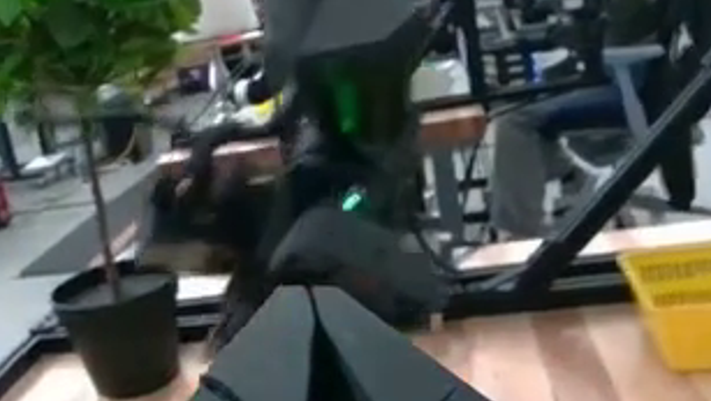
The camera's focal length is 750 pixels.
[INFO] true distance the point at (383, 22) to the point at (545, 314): 444 millimetres
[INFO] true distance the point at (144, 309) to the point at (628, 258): 419 millimetres
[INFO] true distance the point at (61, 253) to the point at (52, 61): 3881 millimetres
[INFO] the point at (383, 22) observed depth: 354 millimetres
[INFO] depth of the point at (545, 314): 724 millimetres
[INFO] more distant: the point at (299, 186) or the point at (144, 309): the point at (144, 309)
